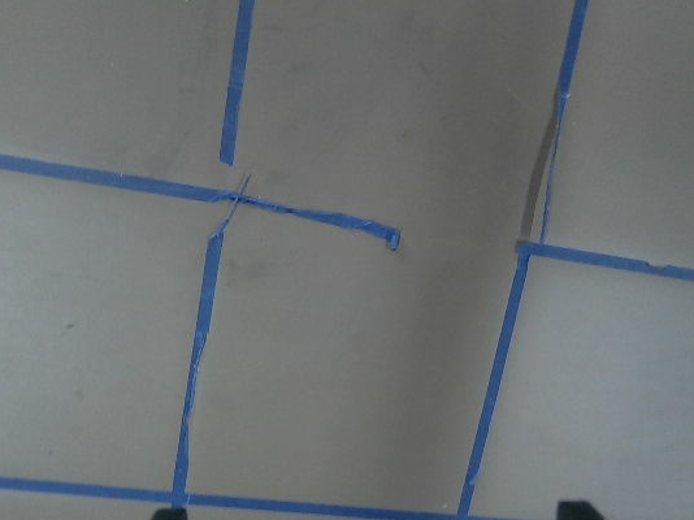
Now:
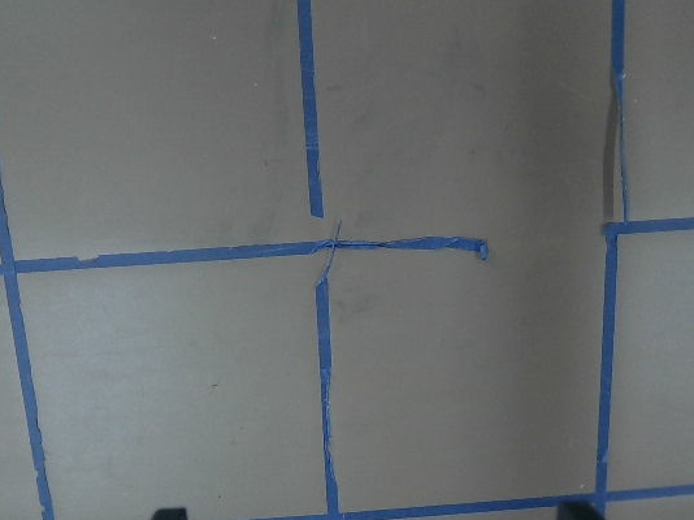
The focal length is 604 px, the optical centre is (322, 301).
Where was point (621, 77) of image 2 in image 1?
[565, 96]
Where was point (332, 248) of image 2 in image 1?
[234, 202]
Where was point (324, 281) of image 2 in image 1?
[219, 235]
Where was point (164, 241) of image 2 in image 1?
[44, 148]
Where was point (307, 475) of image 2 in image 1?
[157, 445]
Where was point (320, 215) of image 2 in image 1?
[229, 162]
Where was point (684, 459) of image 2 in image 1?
[547, 496]
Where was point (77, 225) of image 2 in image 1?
out of view
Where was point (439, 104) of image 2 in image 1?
[380, 74]
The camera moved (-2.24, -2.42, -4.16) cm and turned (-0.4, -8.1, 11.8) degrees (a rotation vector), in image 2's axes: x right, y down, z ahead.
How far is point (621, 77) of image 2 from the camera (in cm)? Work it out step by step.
Match in image 1: (565, 96)
Lens distortion: small
With the camera's turn undone = (565, 96) rotated by (0.4, 8.1, -11.8) degrees = (619, 20)
Shift in y = 20 − 77 = -57 px
Pixels from centre = 20 − 301 = -281 px
Depth = (focal length × move down − pixels from centre × move ahead) ÷ shift = (604 × (-2.42) − (-281) × (-4.16)) ÷ (-57) = (-1461.68 − 1168.96) ÷ (-57) = -2630.64 ÷ (-57) = 46.2 cm
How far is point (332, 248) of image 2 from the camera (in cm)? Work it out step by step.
Match in image 1: (234, 202)
Lens distortion: small
With the camera's turn undone = (234, 202) rotated by (0.4, 8.1, -11.8) degrees = (301, 210)
Shift in y = 210 − 248 = -38 px
Pixels from centre = 210 − 301 = -91 px
Depth = (focal length × move down − pixels from centre × move ahead) ÷ shift = (604 × (-2.42) − (-91) × (-4.16)) ÷ (-38) = (-1461.68 − 378.56) ÷ (-38) = -1840.24 ÷ (-38) = 48.4 cm
